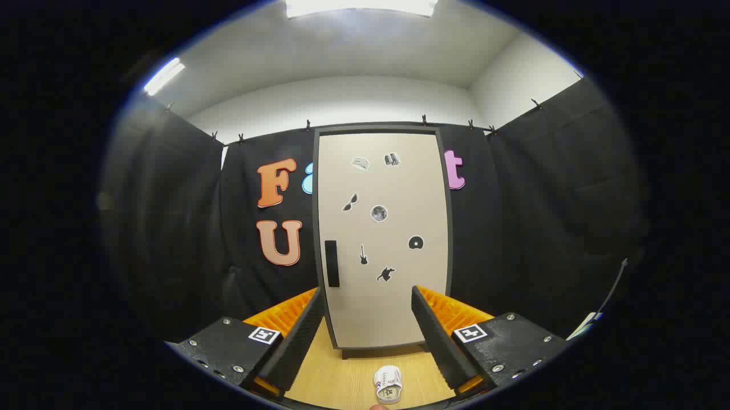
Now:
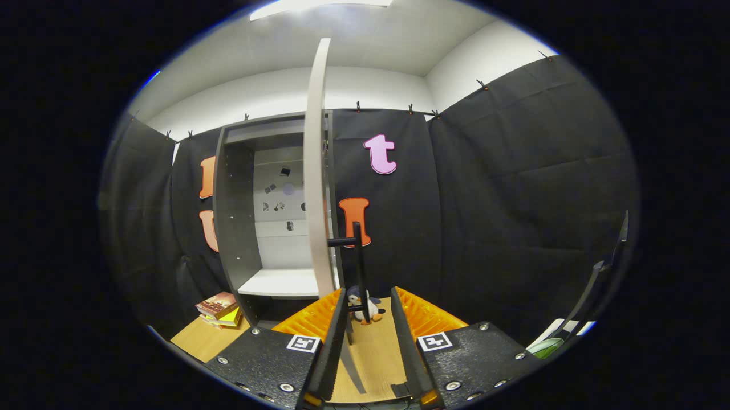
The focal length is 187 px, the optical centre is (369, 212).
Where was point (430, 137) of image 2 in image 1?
[492, 154]
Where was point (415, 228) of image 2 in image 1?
[480, 240]
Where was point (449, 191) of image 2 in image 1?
[509, 205]
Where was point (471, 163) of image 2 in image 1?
[530, 180]
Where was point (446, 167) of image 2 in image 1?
[507, 183]
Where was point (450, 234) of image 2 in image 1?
[509, 246]
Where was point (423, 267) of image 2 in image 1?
[484, 276]
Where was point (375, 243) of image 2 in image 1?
hidden
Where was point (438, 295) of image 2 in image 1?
[492, 303]
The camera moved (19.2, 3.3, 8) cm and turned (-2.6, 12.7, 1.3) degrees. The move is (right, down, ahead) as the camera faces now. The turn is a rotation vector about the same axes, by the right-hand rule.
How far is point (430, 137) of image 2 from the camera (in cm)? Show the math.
Match in image 1: (492, 154)
Lens distortion: too large to triangulate
Estimated depth ~ 111.7 cm
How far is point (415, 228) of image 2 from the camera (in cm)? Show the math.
Match in image 1: (480, 240)
Lens distortion: too large to triangulate
Estimated depth ~ 107.4 cm
